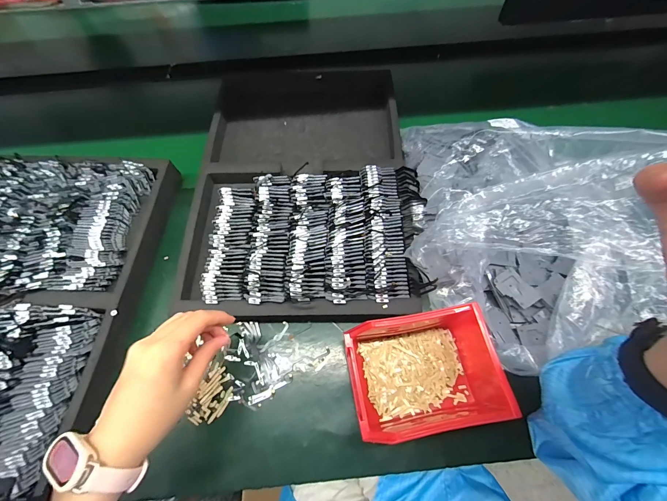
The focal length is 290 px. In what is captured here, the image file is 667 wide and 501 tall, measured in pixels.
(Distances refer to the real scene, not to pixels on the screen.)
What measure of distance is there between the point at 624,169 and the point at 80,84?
129.6 centimetres

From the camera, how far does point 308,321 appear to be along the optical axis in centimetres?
36.5

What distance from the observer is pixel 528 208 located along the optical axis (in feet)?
0.842

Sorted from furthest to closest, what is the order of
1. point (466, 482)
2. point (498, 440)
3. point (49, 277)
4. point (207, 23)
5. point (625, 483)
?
point (207, 23)
point (466, 482)
point (49, 277)
point (498, 440)
point (625, 483)

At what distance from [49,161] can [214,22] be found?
0.694 metres

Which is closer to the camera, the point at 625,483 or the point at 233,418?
the point at 625,483

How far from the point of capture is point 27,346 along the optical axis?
32.1 centimetres

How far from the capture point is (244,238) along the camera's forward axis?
37.9 cm

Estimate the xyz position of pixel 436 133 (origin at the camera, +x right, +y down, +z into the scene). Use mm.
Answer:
(148, -168, 419)

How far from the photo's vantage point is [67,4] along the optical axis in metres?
0.752

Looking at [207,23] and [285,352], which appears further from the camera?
[207,23]

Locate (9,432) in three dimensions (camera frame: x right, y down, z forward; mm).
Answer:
(-326, 183, 293)

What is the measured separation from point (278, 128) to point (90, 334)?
38.8 cm

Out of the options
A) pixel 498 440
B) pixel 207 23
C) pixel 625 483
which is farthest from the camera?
pixel 207 23

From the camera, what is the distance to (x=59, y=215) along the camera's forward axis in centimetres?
38.4

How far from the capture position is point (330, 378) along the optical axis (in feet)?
1.109

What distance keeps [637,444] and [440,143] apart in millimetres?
355

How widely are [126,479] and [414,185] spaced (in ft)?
1.320

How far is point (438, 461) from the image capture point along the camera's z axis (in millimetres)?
304

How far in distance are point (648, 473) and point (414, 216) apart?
29.3 centimetres

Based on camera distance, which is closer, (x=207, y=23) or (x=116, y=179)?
(x=116, y=179)

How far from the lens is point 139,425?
0.211 metres

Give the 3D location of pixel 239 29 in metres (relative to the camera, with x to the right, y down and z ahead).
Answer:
(-0.291, -0.681, 0.898)
